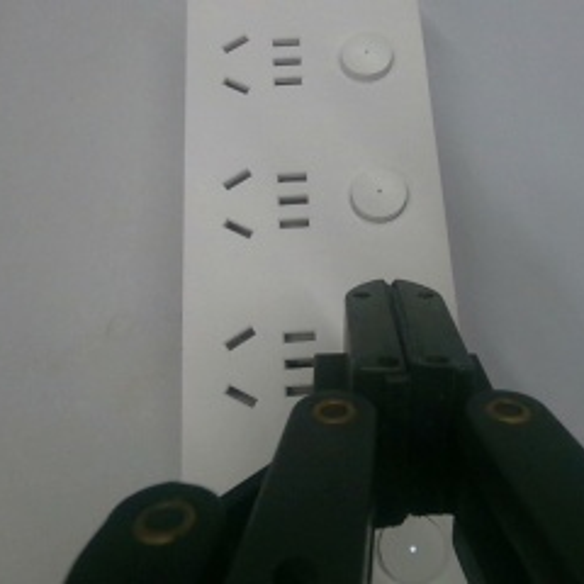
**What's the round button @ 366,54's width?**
1.4 centimeters

